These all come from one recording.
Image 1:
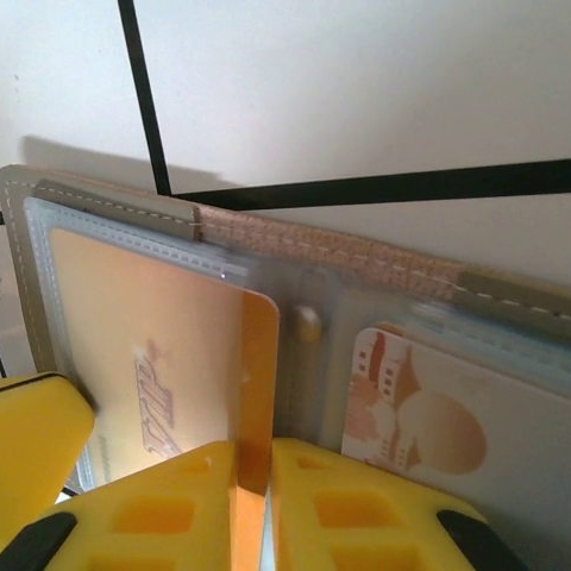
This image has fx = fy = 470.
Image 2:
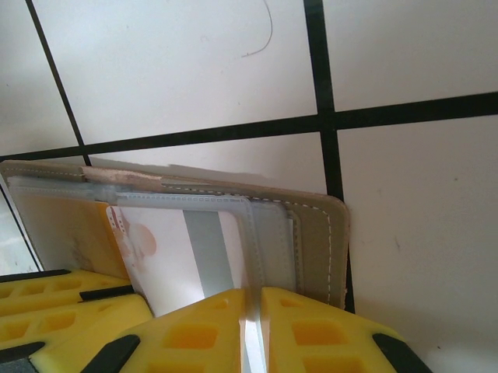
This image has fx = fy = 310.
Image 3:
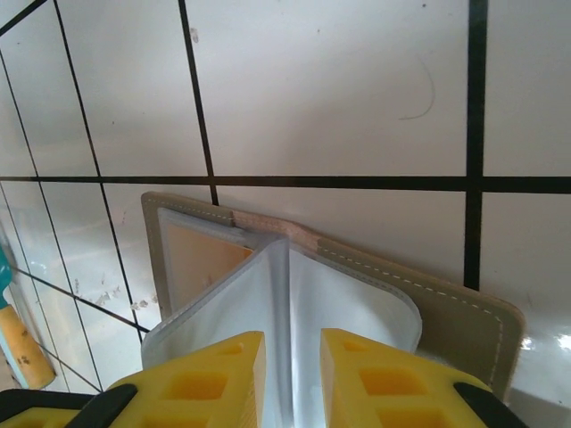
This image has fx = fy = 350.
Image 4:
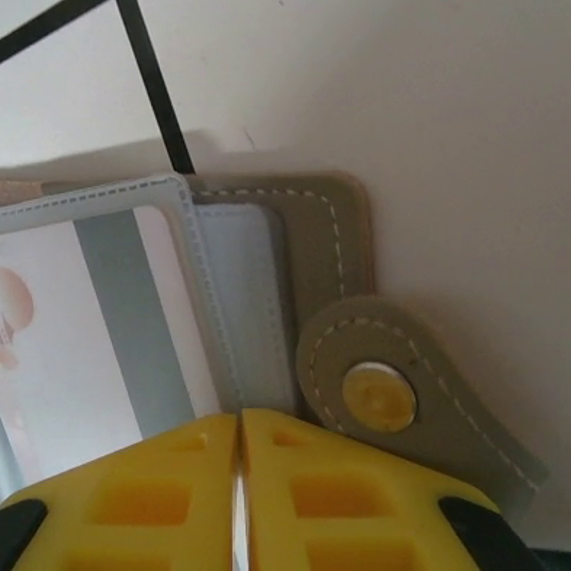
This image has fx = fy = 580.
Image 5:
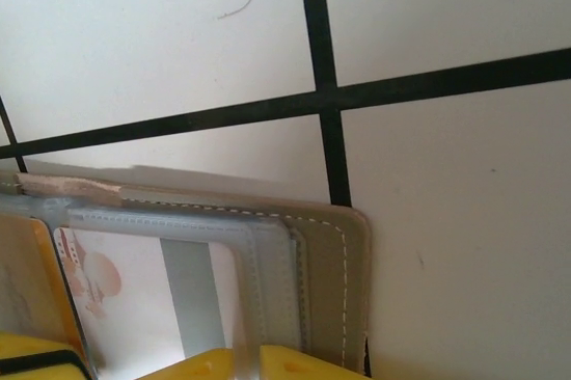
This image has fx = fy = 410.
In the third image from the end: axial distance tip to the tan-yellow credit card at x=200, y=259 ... 7 cm.
